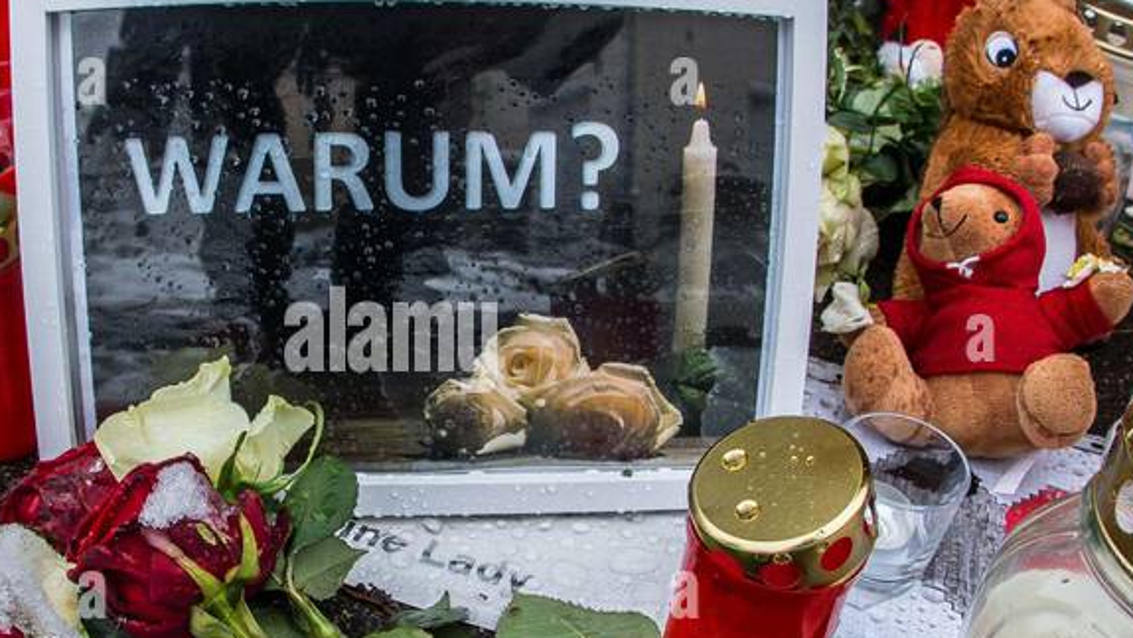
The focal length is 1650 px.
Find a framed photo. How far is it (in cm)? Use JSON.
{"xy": [427, 208], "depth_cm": 66.6}
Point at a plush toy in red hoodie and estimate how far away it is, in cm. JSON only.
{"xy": [987, 326], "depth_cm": 71.0}
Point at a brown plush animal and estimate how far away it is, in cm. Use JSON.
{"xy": [1029, 109], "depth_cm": 73.7}
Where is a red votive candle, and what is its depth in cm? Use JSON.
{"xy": [758, 591], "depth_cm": 52.7}
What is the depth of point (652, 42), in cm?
64.9
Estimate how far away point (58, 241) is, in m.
0.662
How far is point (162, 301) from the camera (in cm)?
67.2
